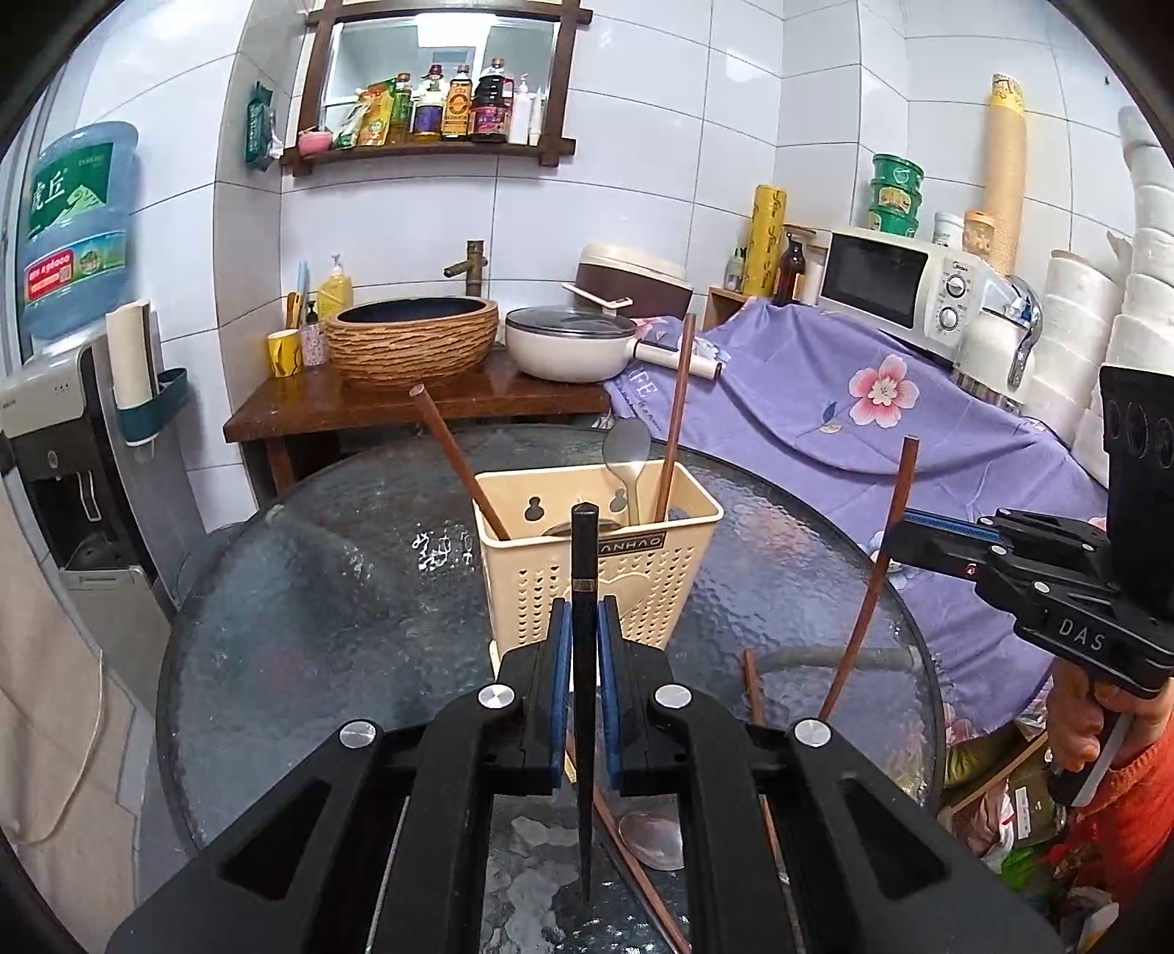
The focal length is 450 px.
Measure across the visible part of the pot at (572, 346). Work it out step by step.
True size ~ 33.0 cm
Edge pixels: (505, 343), (667, 348)
Size in the image = sqrt((667 - 505)**2 + (348 - 343)**2) = 162 px
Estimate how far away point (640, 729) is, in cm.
7.2
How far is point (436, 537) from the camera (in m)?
0.462
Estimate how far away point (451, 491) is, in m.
0.541
